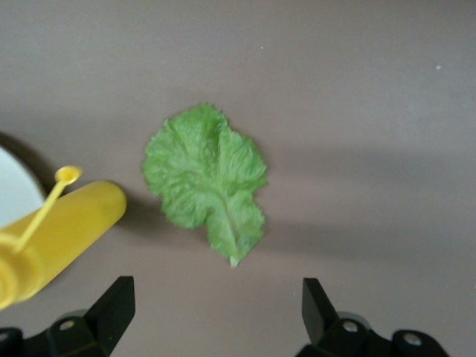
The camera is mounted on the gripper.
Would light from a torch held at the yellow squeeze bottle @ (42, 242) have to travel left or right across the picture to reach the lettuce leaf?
right
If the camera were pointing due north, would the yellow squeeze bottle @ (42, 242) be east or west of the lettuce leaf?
west
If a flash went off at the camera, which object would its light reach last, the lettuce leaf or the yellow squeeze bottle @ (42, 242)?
the lettuce leaf
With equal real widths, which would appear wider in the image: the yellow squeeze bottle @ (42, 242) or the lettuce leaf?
the yellow squeeze bottle
